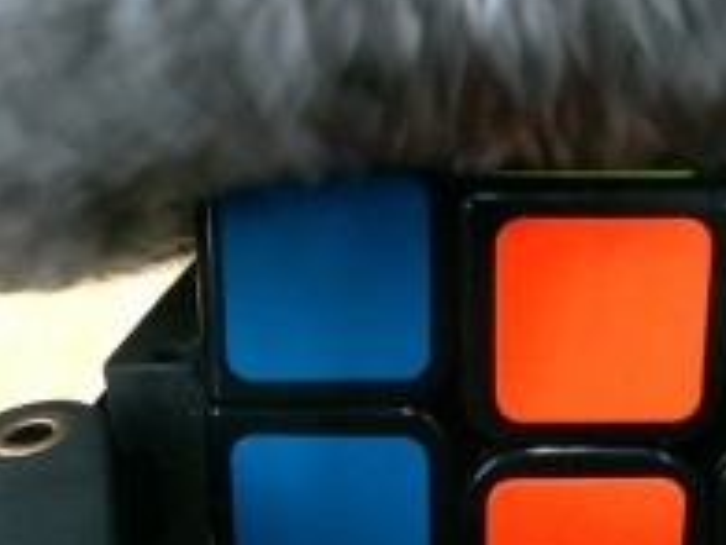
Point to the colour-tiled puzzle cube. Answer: 594,465
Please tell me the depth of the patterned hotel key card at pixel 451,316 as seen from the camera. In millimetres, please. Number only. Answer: Not in view
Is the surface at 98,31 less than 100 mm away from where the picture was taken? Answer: Yes
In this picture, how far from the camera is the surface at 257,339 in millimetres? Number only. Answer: 68
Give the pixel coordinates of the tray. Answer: Not in the image
